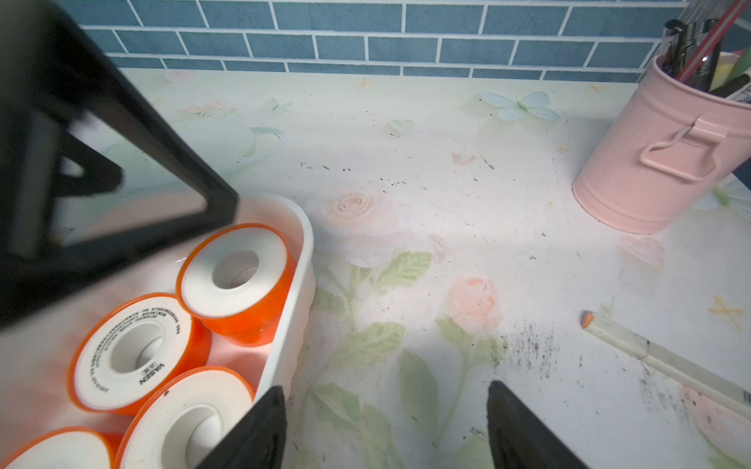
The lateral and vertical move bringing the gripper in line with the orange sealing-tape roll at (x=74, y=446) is seventeen centimetres left and seven centimetres down.
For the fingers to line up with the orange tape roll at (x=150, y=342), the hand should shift seventeen centimetres left.
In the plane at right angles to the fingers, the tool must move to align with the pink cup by twenty-two centimetres right and six centimetres up.
